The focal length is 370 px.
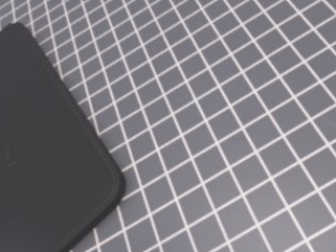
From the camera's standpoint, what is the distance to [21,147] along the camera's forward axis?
0.627 ft

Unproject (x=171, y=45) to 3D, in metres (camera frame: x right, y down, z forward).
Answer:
(0.002, -0.041, 0.188)

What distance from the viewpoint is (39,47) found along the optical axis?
0.227m

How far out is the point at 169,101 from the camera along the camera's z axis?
0.173m

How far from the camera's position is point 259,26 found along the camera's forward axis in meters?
0.167

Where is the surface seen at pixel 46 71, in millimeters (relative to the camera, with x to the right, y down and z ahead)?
(-64, -30, 209)

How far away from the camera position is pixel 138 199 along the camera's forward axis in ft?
0.521

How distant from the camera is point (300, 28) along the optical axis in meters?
0.156

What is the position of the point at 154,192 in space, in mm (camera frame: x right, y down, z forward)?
(-5, 27, 157)

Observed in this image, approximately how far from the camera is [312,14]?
15.7cm

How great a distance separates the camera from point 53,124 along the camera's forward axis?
7.42 inches

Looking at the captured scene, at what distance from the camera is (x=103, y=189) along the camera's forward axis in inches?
6.25
